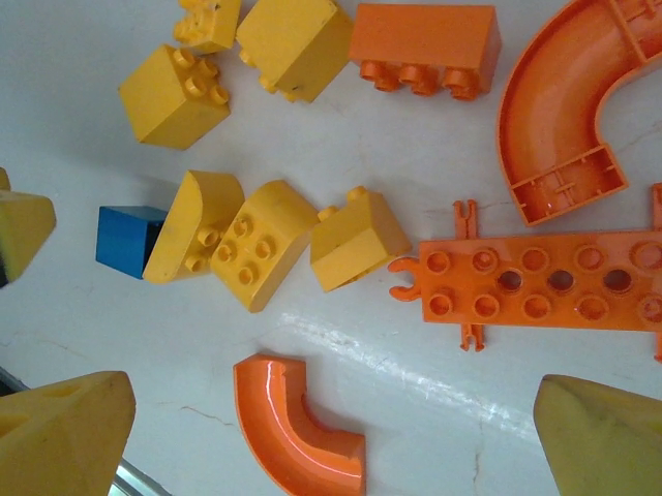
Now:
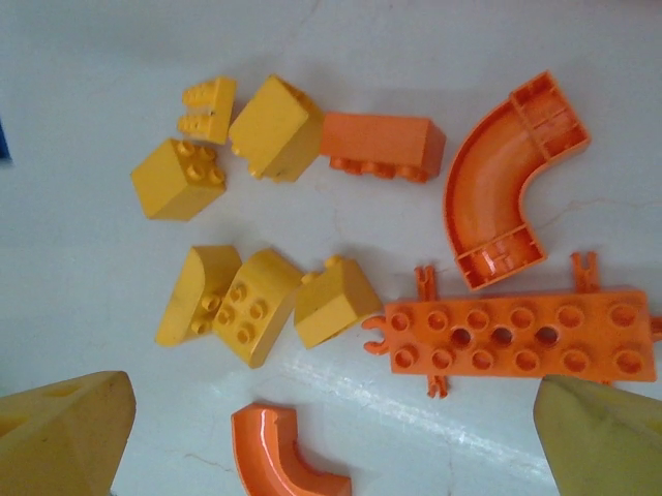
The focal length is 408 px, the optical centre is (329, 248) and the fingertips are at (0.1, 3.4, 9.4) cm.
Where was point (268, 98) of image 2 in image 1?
out of view
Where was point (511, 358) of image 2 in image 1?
[573, 305]
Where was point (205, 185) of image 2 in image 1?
[206, 103]
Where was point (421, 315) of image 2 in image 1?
[464, 255]
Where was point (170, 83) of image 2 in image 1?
out of view
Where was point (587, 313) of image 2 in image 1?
out of view
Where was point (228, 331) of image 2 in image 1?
[228, 269]
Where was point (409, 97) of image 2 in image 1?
out of view
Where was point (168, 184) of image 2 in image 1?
[163, 100]
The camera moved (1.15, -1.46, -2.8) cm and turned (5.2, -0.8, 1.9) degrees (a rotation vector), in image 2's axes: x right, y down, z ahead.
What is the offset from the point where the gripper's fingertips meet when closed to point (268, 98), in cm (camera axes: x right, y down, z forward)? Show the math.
Match in image 1: out of view, so can't triangulate
Depth by eye ≈ 19.3 cm
Right of the camera = (x − centre x) × depth / focal length = (268 − 329) × 19.3 / 408 = -2.9 cm
Down from the camera = (y − centre y) × depth / focal length = (98 − 248) × 19.3 / 408 = -7.1 cm
Offset = (right, down, depth) − fingertips = (-2.9, -7.1, 19.3) − (0.1, 3.4, 9.4) = (-3.0, -10.5, 9.9) cm
Between the fingers? no
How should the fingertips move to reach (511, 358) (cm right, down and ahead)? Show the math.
Match in image 1: (573, 305)
Lens distortion: small
With the camera's turn undone = (573, 305) rotated by (-5.2, 0.8, -1.9) degrees = (587, 336)
Shift in x = 587 − 511 = 76 px
Pixels from centre = 587 − 329 = 258 px
Depth = (focal length × move right − pixels from centre × move ahead) / shift = (408 × 1.15 − 258 × (-2.8)) / 76 = (469.2 − (-722.4)) / 76 = 1191.6 / 76 = 15.7 cm
Right of the camera = (x − centre x) × depth / focal length = (511 − 329) × 15.7 / 408 = 7.0 cm
Down from the camera = (y − centre y) × depth / focal length = (358 − 248) × 15.7 / 408 = 4.2 cm
Offset = (right, down, depth) − fingertips = (7.0, 4.2, 15.7) − (0.1, 3.4, 9.4) = (6.9, 0.8, 6.3) cm
Between the fingers? no
